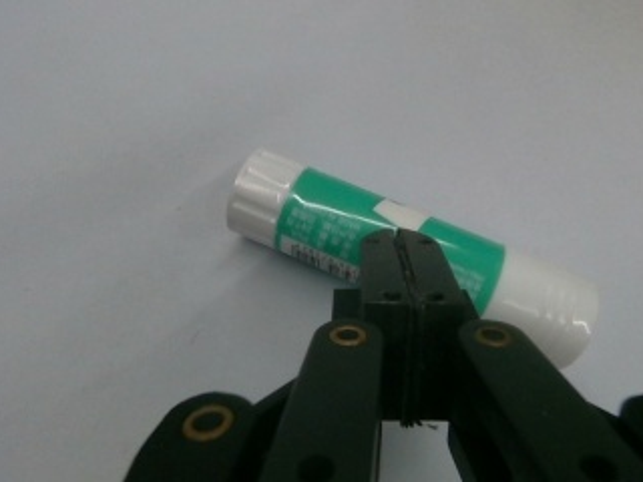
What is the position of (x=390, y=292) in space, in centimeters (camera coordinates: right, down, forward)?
(1.2, 0.9, 7.7)

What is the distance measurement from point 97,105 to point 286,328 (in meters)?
0.103

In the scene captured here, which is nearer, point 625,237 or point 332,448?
point 332,448

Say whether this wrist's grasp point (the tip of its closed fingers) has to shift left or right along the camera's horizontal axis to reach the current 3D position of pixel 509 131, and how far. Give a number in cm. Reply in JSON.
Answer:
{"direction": "right", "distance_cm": 5.3}

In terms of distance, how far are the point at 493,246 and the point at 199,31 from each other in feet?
0.464

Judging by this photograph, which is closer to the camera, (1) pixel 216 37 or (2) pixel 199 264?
(2) pixel 199 264

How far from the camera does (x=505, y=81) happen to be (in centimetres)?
16.9

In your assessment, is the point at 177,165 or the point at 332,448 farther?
the point at 177,165

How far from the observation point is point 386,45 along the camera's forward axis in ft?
0.571

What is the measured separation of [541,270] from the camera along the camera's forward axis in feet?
0.374

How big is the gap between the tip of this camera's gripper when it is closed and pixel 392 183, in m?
0.044

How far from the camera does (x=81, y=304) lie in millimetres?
126

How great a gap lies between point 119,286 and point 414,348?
0.299ft

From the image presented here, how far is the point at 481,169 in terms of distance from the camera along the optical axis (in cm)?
15.0

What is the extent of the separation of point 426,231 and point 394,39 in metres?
0.112

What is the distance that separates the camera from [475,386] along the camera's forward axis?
6.3cm

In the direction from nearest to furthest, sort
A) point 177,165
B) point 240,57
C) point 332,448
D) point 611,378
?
point 332,448, point 611,378, point 177,165, point 240,57

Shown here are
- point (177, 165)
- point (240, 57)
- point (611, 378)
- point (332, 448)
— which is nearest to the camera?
point (332, 448)

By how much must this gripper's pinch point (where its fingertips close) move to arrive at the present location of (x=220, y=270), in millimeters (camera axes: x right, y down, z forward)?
(-47, 1, 19)

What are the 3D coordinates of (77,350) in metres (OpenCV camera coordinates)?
(-0.065, 0.029, 0.120)

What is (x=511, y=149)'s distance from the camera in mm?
155

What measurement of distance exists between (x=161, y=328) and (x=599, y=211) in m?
0.146

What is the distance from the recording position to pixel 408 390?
77 mm

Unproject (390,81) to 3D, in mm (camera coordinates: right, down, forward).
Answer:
(27, -61, 166)

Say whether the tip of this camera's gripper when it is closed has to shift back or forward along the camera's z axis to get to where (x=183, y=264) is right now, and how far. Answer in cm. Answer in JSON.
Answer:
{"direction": "forward", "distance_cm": 1.9}

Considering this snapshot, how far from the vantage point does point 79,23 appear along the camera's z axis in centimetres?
17.2

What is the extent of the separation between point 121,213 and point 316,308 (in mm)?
67
